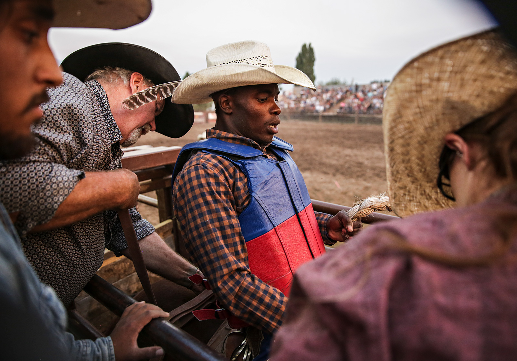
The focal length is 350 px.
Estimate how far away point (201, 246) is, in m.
0.784
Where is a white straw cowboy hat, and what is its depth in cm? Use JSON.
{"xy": [236, 72], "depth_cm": 89.4}
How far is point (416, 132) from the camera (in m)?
0.548
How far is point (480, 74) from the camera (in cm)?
46.6
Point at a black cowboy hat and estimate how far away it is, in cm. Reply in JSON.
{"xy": [139, 64], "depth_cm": 99.8}
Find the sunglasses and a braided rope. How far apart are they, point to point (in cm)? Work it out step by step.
Sunglasses: pixel (446, 173), depth ≈ 55.2 cm
Braided rope: pixel (369, 206), depth ≈ 100.4 cm
Offset across the image ≈ 9.0 cm
Depth offset = 100.4 - 55.2 = 45.2 cm
Distance = √(offset across the image² + depth offset²) = √(9.0² + 45.2²) = 46.1 cm
